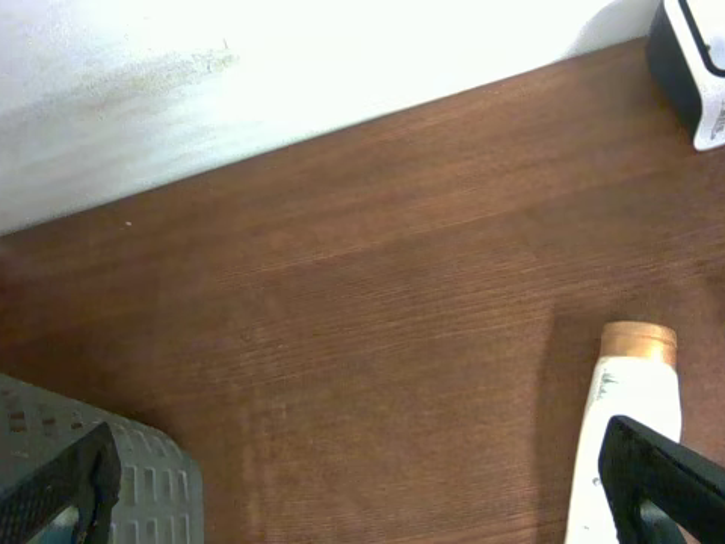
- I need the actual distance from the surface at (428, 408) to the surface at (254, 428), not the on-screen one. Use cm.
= 15.5
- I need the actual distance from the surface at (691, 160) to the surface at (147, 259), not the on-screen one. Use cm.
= 54.0
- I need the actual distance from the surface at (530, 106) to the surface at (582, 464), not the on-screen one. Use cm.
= 33.0
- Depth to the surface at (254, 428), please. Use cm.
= 43.4
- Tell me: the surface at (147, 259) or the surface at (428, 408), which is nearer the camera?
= surface at (428, 408)
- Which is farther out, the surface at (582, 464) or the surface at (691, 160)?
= surface at (691, 160)
